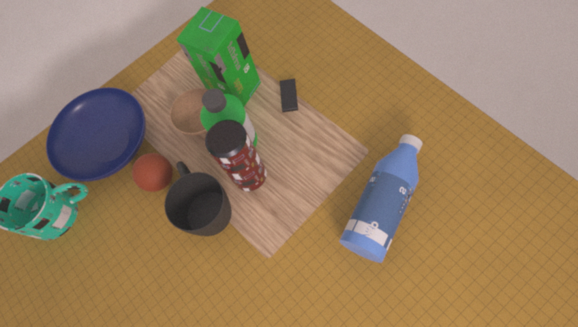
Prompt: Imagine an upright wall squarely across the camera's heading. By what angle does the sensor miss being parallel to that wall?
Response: 66 deg

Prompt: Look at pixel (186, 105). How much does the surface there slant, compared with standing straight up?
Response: 40 deg

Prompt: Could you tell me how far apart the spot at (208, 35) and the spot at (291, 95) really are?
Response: 7 inches

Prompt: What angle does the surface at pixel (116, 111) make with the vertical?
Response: 62 deg

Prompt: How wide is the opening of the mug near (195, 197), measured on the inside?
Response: 3 inches

